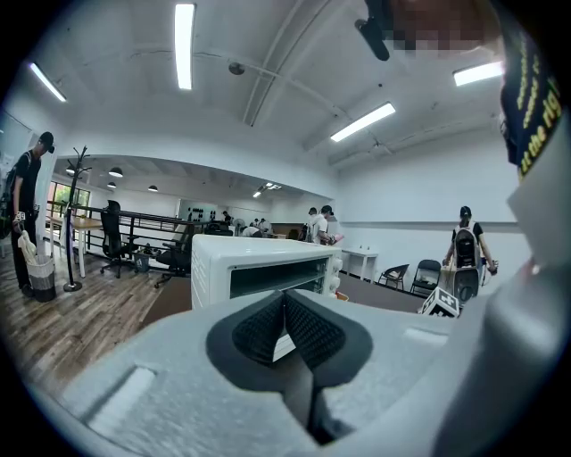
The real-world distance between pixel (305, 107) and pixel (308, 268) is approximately 3.02 metres.
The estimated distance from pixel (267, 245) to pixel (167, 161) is 3.23 metres.
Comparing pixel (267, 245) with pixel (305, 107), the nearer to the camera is pixel (267, 245).
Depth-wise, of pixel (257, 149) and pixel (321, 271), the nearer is pixel (321, 271).
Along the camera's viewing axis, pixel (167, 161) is 2.08 metres out.
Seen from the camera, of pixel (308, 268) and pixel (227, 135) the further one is pixel (227, 135).
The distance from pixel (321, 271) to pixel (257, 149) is 3.17 metres.
